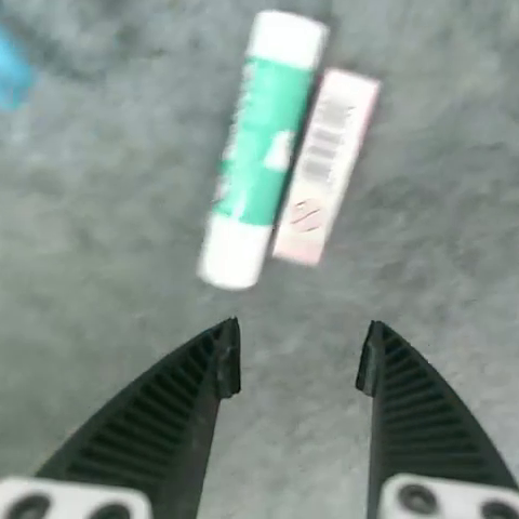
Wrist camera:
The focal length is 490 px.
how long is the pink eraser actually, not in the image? 63 mm
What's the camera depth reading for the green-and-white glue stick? 152 mm
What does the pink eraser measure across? 18 mm
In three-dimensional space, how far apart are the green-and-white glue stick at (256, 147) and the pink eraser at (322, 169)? 23 mm
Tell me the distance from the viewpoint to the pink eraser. 158 mm
